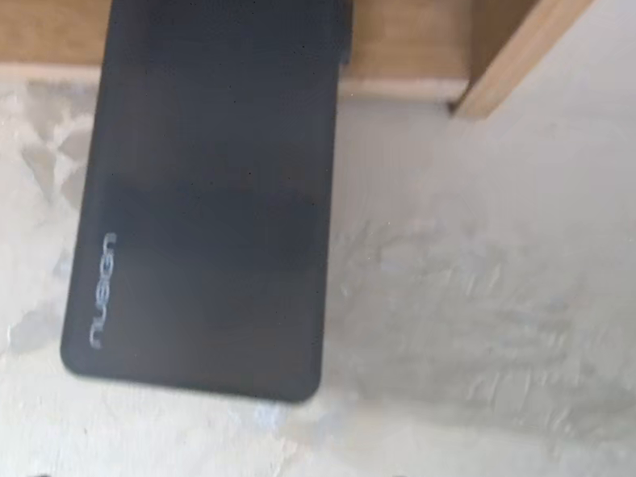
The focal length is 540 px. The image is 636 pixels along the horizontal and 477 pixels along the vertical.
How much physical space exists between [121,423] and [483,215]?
0.14 metres

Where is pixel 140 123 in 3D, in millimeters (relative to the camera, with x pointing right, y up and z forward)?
(-53, 32, 152)

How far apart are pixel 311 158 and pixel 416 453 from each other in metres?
0.09

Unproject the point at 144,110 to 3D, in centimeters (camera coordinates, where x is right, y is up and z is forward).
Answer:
(-5.2, 3.5, 15.3)

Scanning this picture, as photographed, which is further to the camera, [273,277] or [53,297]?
[53,297]

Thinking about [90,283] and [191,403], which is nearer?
[90,283]

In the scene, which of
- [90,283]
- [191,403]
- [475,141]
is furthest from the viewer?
[475,141]

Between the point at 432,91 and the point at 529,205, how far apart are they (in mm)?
49

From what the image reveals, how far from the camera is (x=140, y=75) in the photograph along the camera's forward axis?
15.4 cm

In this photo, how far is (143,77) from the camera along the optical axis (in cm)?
15.4

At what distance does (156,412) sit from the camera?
17.9 cm

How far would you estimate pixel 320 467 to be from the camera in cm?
18.0

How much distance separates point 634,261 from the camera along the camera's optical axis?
19.7 cm

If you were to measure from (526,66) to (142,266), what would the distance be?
12.0 centimetres

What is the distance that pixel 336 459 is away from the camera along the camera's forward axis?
0.18m

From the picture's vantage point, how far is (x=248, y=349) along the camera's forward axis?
14.4cm

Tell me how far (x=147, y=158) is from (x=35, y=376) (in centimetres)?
8.7

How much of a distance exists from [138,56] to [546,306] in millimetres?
149

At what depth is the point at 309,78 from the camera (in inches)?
6.16

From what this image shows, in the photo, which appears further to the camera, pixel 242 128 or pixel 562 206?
pixel 562 206

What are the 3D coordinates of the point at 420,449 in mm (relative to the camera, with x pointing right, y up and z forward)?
(30, -61, 183)

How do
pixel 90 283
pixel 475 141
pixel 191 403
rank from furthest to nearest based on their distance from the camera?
pixel 475 141, pixel 191 403, pixel 90 283

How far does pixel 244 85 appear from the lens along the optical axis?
6.13 inches
